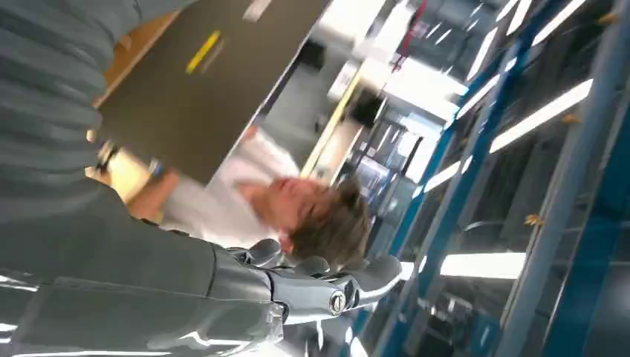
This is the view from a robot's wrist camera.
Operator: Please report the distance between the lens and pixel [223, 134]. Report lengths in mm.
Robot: 411 mm
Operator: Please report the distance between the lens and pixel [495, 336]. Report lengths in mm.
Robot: 1996 mm
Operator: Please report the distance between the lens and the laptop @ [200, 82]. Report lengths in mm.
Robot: 460 mm
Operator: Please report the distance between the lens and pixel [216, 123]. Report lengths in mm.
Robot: 423 mm
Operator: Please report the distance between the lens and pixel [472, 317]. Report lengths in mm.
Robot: 2028 mm
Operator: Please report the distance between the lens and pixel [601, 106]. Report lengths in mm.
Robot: 2351 mm
